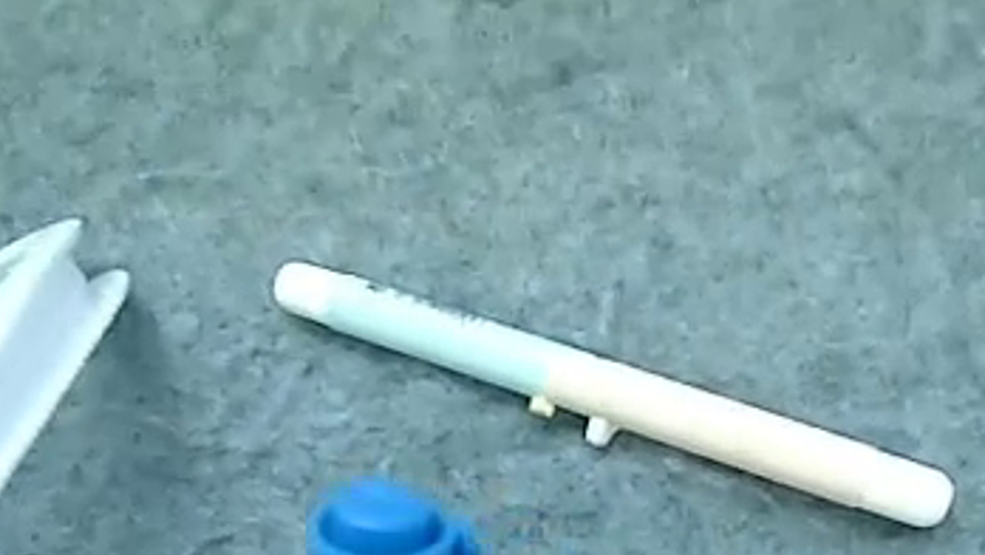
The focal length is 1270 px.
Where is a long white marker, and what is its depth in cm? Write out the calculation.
Location: (810, 460)
Edges: (276, 294), (943, 514)
Size in pixels = √((943 − 276)² + (514 − 294)²) = 702 px
Physical size ≈ 14.1 cm
Distance from the camera = focal length × physical size / size in pixels = 1270 × 14.1 / 702 = 25.5 cm
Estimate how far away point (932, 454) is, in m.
0.24
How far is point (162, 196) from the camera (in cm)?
29.0
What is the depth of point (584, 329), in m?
0.26
